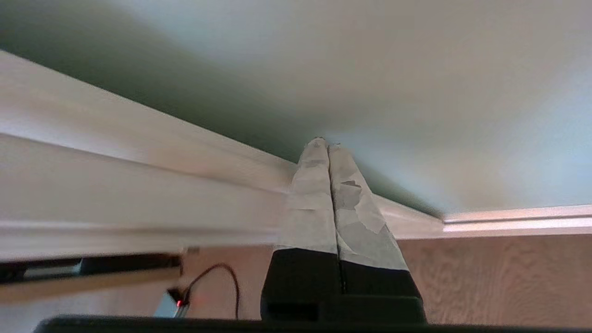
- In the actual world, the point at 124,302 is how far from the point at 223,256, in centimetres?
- 62.8 centimetres.
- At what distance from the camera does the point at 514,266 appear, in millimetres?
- 691 millimetres.
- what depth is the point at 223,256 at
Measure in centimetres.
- 111.5 centimetres.
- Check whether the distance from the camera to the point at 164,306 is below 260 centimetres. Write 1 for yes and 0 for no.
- 1
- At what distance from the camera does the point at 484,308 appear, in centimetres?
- 70.1 centimetres.
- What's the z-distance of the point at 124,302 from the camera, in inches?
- 52.9 inches.
